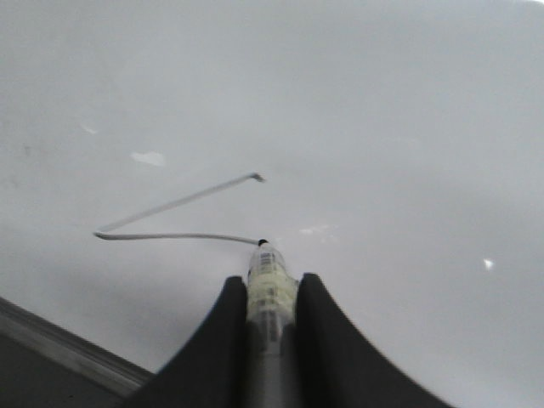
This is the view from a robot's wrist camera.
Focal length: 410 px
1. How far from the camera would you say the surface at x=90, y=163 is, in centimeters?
It's about 22.7cm away.
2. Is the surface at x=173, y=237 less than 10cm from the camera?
No
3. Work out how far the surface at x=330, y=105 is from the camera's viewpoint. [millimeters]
About 195mm.
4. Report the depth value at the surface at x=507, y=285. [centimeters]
I'd estimate 18.6cm.
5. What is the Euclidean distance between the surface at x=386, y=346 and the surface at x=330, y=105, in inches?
I get 4.6in.
